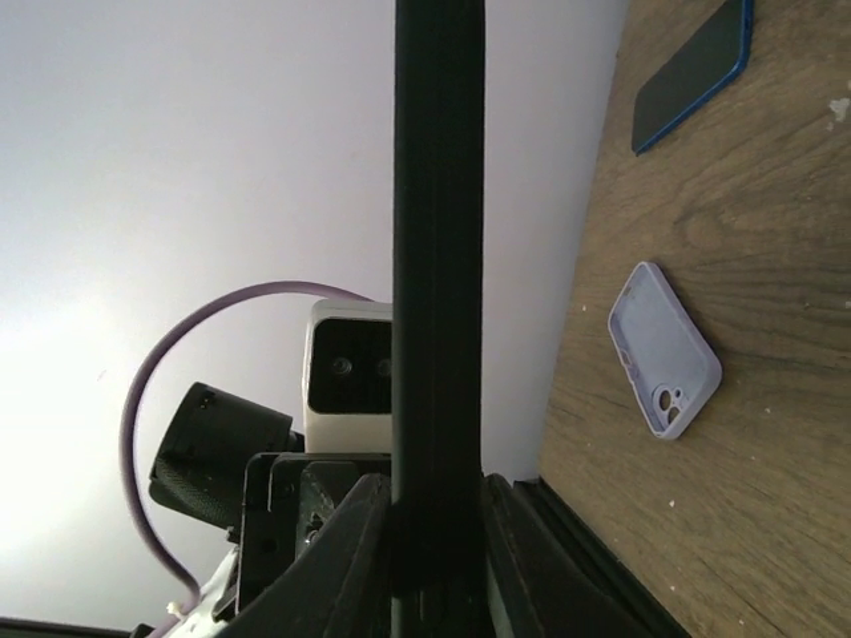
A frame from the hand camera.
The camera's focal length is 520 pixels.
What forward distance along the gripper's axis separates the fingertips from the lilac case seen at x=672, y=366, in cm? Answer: 27.0
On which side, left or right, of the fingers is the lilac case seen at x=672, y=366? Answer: right
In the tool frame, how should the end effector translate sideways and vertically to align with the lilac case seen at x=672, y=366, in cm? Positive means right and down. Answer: [18.4, 12.7]
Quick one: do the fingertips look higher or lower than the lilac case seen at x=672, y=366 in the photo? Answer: lower
